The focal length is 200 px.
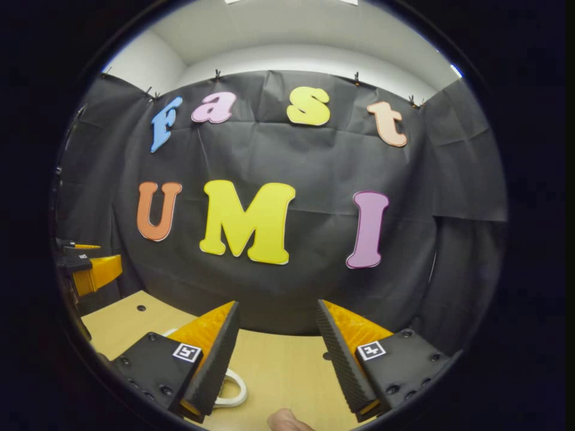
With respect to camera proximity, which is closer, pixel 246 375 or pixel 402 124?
pixel 246 375

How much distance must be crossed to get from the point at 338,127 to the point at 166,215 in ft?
2.639

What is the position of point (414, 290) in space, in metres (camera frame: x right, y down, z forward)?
(0.585, 0.363, 0.691)

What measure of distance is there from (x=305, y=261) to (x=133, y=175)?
89.6 cm

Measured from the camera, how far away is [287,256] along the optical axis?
27.32 inches

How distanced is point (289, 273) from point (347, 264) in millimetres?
216

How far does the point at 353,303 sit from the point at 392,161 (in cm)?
66.5

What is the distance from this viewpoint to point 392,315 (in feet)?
2.254

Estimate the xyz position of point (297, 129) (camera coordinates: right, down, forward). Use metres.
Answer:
(0.043, -0.389, 0.709)

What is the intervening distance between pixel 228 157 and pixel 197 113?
0.324m

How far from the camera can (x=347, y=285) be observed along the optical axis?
2.239 ft

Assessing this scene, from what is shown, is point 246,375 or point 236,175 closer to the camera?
point 246,375

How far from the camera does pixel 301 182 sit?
2.297 ft

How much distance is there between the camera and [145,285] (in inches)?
28.44

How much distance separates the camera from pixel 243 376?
15.92 inches

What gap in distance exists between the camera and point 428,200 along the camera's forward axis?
2.331ft

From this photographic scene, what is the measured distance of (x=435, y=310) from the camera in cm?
66.2

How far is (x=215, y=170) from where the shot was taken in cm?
71.2

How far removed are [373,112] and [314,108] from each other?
0.270 m

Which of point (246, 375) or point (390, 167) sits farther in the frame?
point (390, 167)

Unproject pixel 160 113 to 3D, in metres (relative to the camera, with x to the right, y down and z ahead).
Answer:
(-0.608, -0.599, 0.694)
